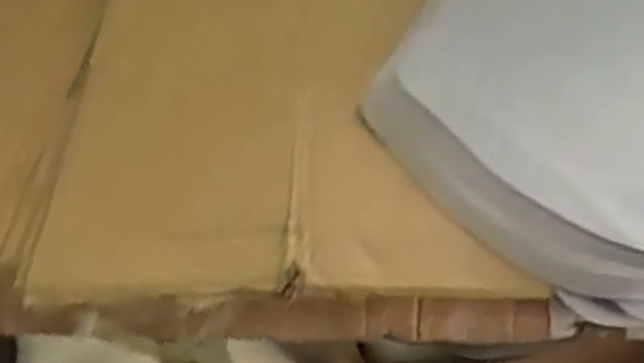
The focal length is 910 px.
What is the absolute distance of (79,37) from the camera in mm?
1308

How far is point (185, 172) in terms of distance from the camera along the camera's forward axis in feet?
3.932

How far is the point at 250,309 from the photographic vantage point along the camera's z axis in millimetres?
757

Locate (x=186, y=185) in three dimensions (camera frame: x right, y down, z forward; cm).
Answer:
(-17.7, 0.5, 120.5)

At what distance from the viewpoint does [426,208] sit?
79.5cm

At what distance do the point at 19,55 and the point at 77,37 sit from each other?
0.096m

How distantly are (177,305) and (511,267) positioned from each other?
0.901ft

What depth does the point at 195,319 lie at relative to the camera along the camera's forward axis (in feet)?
2.449

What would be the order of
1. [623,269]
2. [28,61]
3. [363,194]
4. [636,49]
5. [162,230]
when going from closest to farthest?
[623,269] → [363,194] → [636,49] → [162,230] → [28,61]

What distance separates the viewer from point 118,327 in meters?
0.761

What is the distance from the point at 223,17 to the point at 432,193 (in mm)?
564

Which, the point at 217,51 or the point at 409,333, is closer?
the point at 409,333

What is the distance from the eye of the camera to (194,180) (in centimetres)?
121.2

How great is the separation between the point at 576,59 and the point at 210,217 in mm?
521

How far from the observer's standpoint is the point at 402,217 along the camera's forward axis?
2.591 ft

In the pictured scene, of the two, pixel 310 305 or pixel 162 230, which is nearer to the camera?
pixel 310 305

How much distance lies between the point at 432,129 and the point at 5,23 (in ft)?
2.450

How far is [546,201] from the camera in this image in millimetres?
758

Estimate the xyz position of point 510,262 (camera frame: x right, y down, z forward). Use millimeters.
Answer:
(157, 68, 751)

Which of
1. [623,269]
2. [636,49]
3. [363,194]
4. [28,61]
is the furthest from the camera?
[28,61]

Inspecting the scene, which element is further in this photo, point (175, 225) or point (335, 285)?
point (175, 225)

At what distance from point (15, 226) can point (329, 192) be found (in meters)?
0.334

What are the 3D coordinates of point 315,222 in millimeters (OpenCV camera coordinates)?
(-5, 35, 778)
